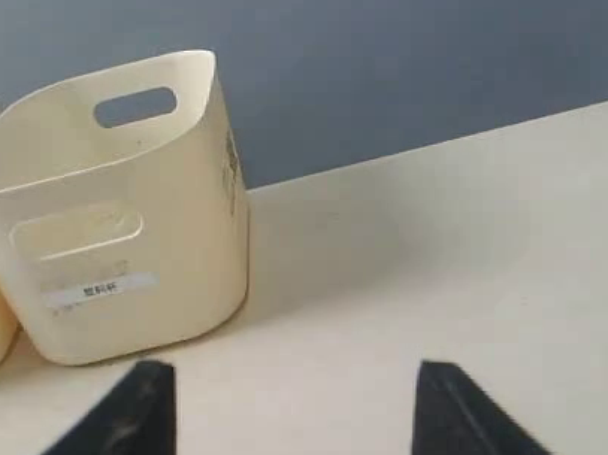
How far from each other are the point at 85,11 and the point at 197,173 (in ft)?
1.710

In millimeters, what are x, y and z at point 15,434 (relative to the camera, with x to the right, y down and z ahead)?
(-178, 128, 460)

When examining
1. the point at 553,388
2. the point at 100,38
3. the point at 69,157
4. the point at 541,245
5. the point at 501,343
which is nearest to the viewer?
the point at 553,388

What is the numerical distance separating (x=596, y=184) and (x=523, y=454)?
51.1 centimetres

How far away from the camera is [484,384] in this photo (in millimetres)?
401

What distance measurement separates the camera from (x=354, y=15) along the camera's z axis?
0.903 meters

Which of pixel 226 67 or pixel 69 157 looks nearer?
pixel 69 157

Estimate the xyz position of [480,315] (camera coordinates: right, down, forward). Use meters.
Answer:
(0.108, 0.054, 0.454)

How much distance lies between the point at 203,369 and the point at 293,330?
6.3 cm

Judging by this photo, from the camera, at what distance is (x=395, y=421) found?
0.393 meters

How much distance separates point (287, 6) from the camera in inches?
35.16

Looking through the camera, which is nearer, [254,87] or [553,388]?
[553,388]

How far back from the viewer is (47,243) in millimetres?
468

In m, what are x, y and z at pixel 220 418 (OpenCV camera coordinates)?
(-0.048, 0.110, 0.427)

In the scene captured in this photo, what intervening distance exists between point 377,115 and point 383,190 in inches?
13.98

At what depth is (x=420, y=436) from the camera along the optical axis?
0.113 metres

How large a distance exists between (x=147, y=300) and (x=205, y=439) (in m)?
0.101

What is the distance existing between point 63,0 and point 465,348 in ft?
2.221

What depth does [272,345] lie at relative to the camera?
477mm

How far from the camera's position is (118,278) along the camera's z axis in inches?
18.03

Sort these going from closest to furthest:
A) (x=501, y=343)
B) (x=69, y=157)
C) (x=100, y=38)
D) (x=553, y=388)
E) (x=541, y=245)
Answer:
(x=553, y=388)
(x=501, y=343)
(x=541, y=245)
(x=69, y=157)
(x=100, y=38)

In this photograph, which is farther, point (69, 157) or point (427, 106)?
point (427, 106)

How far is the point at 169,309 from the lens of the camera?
47.7cm
